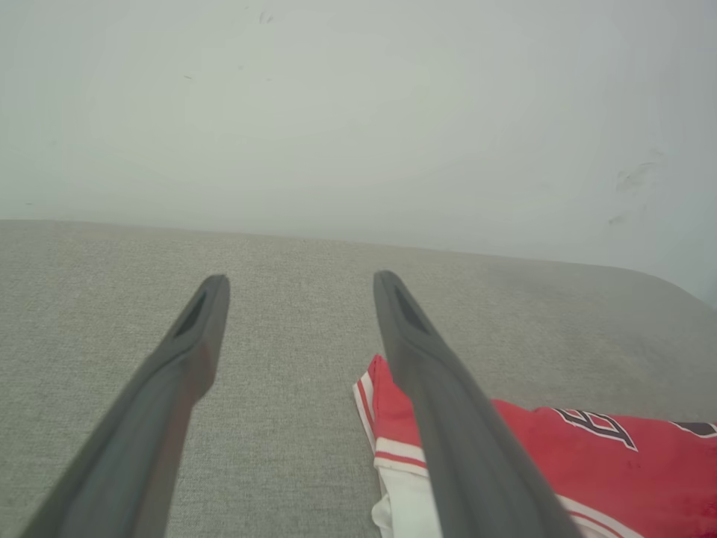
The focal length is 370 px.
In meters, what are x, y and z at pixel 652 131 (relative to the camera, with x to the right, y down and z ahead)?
(0.560, -0.264, 0.733)

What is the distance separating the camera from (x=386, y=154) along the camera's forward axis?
642mm

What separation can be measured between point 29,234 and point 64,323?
0.21 meters

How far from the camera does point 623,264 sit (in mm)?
904

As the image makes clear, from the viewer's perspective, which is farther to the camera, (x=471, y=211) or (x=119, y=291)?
(x=471, y=211)

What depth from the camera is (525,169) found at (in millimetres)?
718

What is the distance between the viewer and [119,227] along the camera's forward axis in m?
0.44

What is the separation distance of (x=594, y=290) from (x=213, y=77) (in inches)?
24.55

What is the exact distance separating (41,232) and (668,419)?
0.68m

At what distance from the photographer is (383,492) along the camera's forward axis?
0.23m

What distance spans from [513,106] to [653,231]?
49.2 cm

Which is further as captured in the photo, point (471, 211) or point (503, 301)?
point (471, 211)

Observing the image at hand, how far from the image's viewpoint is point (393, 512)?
0.22 metres

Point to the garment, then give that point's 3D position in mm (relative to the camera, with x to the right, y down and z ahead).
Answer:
(590, 456), at (163, 132, 276)

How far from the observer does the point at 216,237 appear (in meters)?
0.46

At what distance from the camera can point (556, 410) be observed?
0.995 feet

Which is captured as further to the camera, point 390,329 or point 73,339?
point 73,339

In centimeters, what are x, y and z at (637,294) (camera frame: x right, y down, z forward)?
(38.8, 3.6, 54.7)
